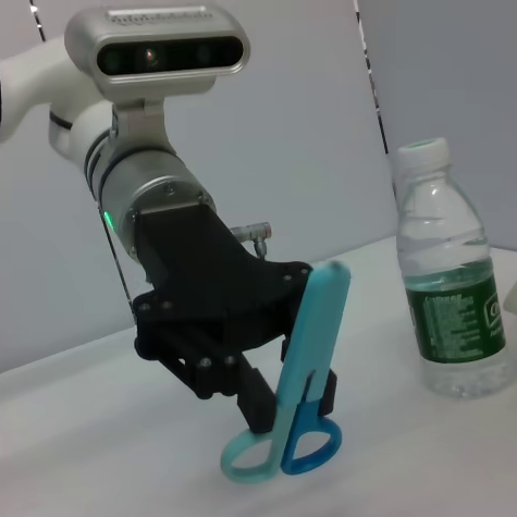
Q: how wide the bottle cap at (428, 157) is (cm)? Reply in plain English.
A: From the image, the width of the bottle cap at (428, 157) is estimated at 2.1 cm.
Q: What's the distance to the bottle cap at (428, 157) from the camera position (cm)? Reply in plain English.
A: The bottle cap at (428, 157) has a depth from the camera of 43.2 cm.
